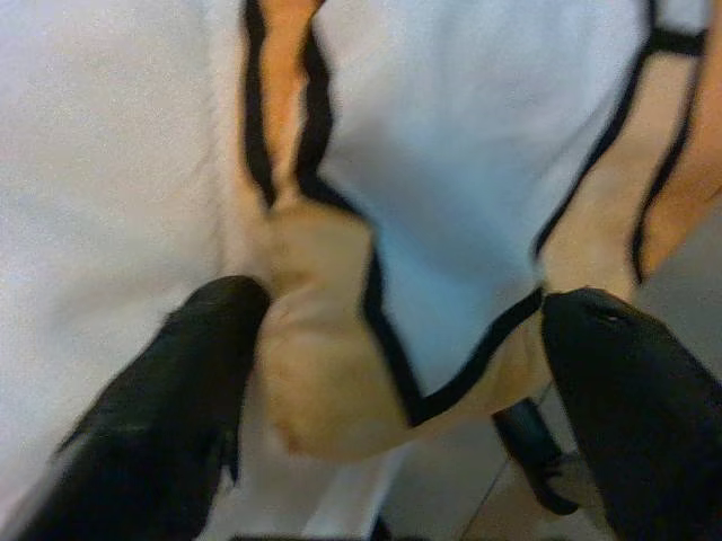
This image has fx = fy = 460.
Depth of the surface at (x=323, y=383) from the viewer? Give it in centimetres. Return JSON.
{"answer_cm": 8.0}
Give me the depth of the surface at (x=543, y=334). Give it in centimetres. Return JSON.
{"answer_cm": 10.1}
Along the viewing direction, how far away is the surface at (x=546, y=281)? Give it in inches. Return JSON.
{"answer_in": 4.8}
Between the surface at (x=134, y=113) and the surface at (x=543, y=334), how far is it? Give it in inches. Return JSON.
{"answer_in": 3.8}
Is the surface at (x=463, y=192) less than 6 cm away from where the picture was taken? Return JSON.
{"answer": false}
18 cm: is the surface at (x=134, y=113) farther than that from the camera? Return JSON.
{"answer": false}
